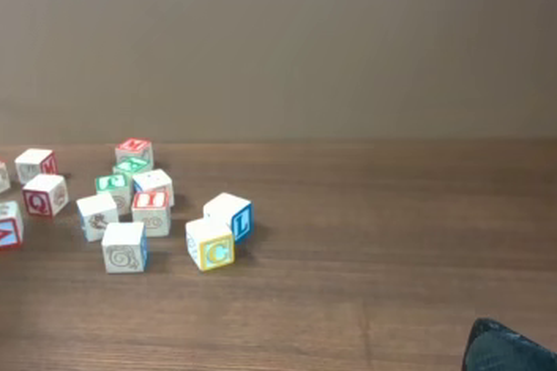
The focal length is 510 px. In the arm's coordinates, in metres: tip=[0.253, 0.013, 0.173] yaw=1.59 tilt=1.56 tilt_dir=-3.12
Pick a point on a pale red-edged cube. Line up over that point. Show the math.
Pale red-edged cube: at (44, 190)
Spot straight below the gripper: below the picture
Gap right in the picture ≈ -0.173 m
Gap up in the picture ≈ 0.353 m
Picture right, in the arm's axes = (cos(yaw), sin(yaw)) = (cos(1.59), sin(1.59)) = (-0.019, 1.000)
Picture up, in the arm's axes = (-sin(yaw), cos(yaw)) = (-1.000, -0.019)
Move = gap right × picture right + gap up × picture up = -0.173 × (-0.019, 1.000) + 0.353 × (-1.000, -0.019) = (-0.350, -0.180) m
Target = tip + move = (0.253, 0.013) + (-0.350, -0.180) = (-0.097, -0.167) m
Distance to move = √((-0.350)² + (-0.180)²) = 0.394 m
Lined up to begin with (within 0.02 m)? 0.394 ≥ 0.02, so no
